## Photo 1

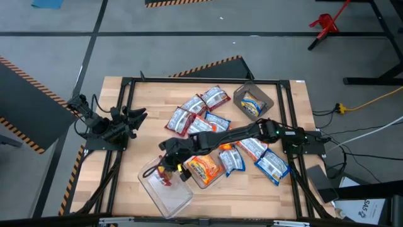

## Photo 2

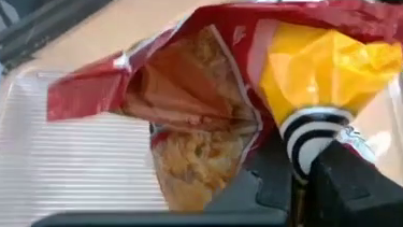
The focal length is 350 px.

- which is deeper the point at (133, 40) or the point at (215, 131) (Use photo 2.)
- The point at (133, 40)
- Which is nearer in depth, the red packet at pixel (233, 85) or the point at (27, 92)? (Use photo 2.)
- The red packet at pixel (233, 85)
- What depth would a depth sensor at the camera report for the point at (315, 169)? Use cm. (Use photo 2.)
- About 7.6 centimeters
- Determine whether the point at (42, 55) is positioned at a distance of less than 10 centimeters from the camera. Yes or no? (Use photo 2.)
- No
